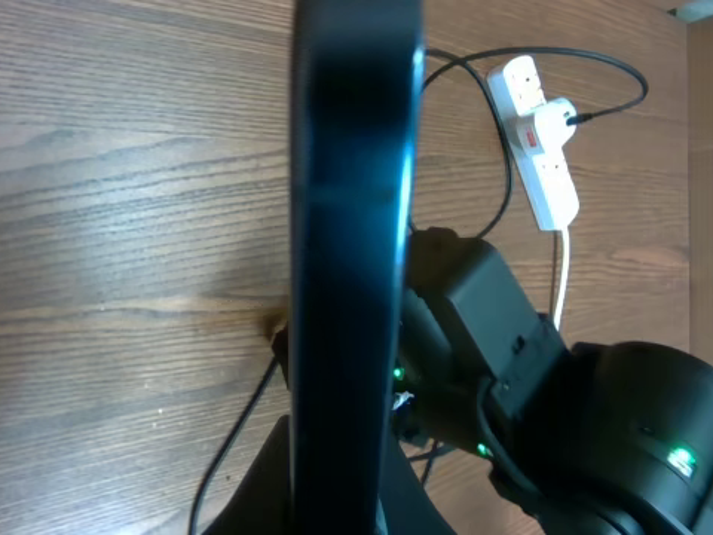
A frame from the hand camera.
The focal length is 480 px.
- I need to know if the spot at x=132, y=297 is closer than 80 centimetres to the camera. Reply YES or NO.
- YES
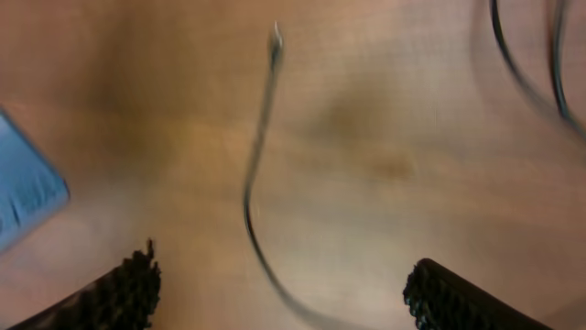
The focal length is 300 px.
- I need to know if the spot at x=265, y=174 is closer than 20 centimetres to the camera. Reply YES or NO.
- NO
